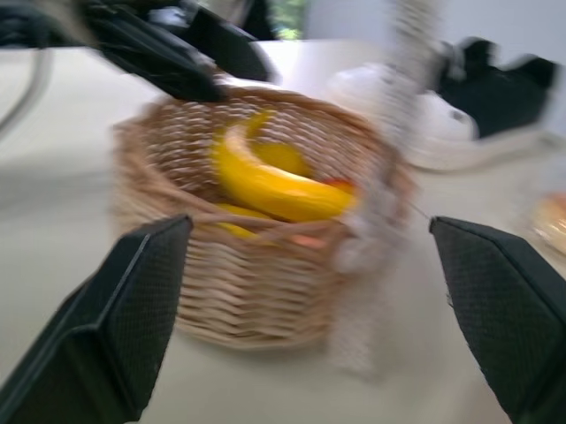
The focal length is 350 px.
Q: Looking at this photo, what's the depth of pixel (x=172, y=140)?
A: 0.279 m or so.
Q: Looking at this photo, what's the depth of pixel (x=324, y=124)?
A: 0.299 m or so.
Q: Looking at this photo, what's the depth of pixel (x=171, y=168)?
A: 0.291 m or so.
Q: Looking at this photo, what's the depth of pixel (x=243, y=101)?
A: 0.298 m or so.
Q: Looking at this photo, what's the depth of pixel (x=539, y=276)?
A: 0.063 m or so.
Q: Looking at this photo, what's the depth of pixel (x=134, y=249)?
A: 0.070 m or so.
